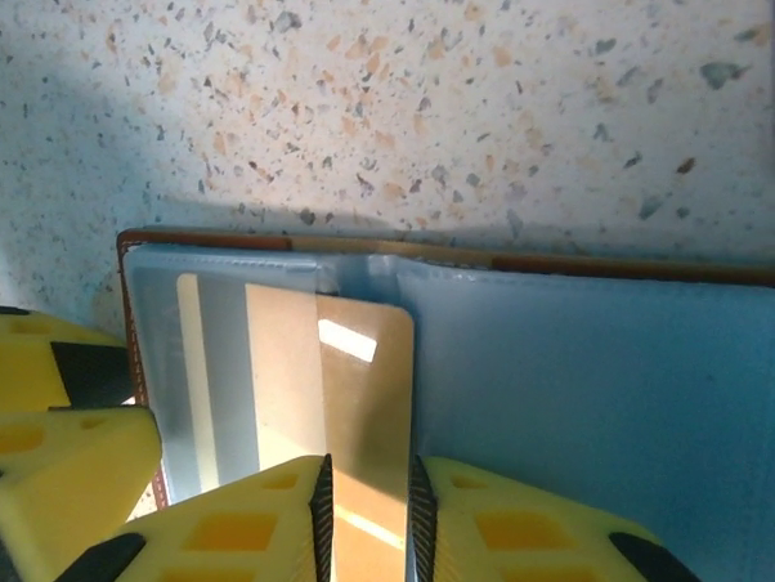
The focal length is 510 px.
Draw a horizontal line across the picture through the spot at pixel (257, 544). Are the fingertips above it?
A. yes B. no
A
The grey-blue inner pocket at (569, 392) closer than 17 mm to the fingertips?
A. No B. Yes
A
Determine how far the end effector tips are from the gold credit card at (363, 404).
1.4 cm.
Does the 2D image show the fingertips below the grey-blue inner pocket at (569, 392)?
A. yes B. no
A
